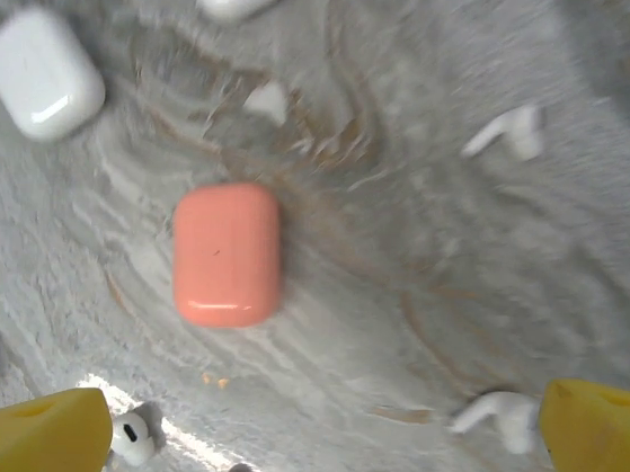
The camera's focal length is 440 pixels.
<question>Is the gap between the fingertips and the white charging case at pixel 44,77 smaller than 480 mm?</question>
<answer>yes</answer>
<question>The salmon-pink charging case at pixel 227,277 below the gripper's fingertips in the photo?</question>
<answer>no</answer>
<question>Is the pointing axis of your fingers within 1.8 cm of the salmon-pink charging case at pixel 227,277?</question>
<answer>no</answer>
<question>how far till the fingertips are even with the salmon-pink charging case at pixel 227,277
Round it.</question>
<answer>0.08 m</answer>
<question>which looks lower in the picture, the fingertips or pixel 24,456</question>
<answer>pixel 24,456</answer>
